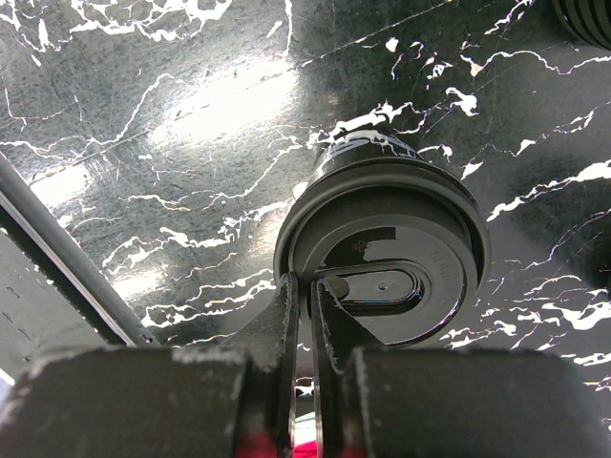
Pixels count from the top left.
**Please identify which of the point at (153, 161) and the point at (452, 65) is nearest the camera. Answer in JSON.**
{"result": "point at (452, 65)"}

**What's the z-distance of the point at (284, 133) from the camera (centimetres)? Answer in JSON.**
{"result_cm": 23.1}

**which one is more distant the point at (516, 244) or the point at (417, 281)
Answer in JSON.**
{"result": "point at (516, 244)"}

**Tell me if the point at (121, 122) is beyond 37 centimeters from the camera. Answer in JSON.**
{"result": false}

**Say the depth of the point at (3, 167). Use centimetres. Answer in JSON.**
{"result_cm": 25.2}

